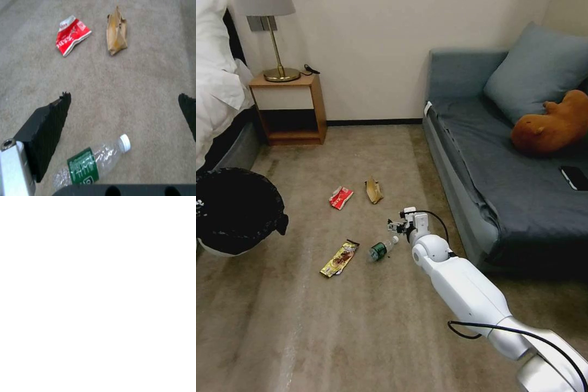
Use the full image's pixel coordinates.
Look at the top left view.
Prompt: How long is the red-and-white packet at (71, 34) physically (inches)? Tell me briefly.
Response: Somewhere around 5.9 inches.

Prompt: Guess how far the red-and-white packet at (71, 34) is from the lens. Give it in inches. Answer in a sentence.
Response: The depth is 22.7 inches.

Prompt: Length of the straight line joining the tan wrapper at (116, 32) and the red-and-white packet at (71, 34) (inches)? Tell me briefly.
Response: Roughly 8.0 inches in a straight line.

Prompt: the depth at the tan wrapper at (116, 32) (inches)? Tell me briefly.
Response: Maybe 20.2 inches.

